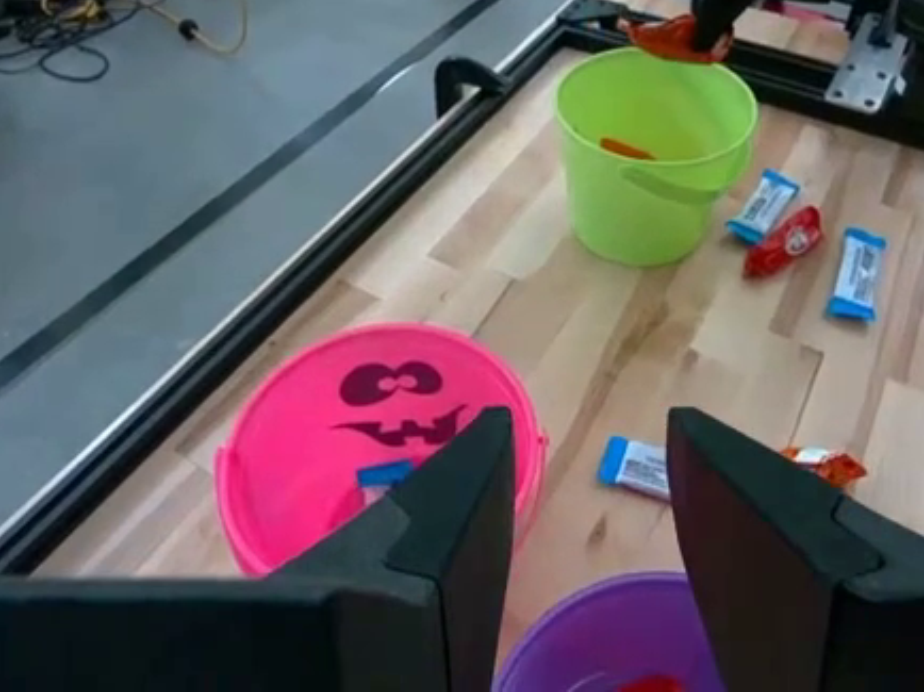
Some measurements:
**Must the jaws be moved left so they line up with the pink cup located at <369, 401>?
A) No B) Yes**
B

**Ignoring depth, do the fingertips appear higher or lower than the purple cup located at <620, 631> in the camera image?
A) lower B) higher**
B

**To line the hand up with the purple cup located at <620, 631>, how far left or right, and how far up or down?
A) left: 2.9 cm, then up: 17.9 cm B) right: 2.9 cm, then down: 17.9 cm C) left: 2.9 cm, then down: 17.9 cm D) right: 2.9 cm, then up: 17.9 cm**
B

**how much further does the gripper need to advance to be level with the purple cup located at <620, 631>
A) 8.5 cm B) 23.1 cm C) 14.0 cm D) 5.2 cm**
C

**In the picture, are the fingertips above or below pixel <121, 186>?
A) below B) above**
A

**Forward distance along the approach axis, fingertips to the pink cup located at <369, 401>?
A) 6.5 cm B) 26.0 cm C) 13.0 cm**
B

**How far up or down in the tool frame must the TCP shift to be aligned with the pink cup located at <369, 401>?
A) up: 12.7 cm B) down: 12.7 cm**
B

